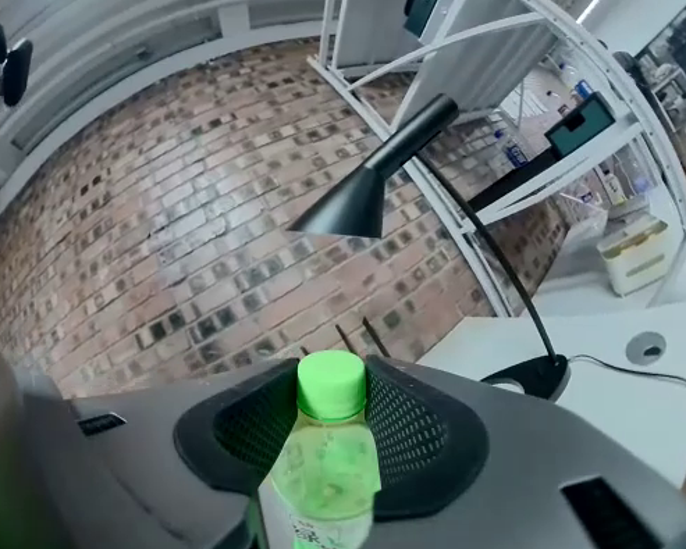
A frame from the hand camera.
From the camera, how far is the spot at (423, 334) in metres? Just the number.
0.655
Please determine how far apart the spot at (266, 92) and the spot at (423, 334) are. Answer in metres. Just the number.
1.157
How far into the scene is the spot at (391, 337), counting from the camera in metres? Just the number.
0.634
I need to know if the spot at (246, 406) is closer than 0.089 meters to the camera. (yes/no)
Yes
